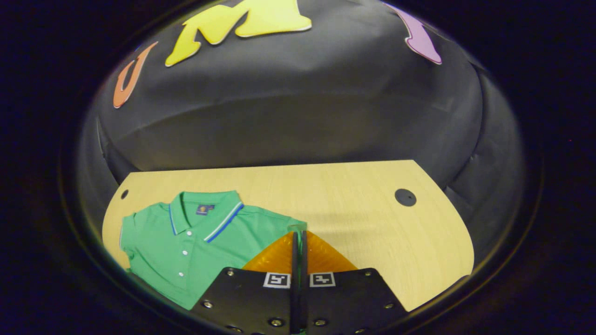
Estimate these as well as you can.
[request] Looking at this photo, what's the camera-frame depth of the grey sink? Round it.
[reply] I can't spot any grey sink.
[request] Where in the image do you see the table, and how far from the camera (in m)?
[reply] 363,224, 0.22 m
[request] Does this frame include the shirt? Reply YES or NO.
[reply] YES
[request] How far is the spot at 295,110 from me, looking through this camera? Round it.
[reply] I'd say 0.27 m.
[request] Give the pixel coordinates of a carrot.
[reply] I'd need a view that shows the carrot, and this one doesn't.
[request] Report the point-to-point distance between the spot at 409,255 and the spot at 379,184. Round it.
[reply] ~0.18 m
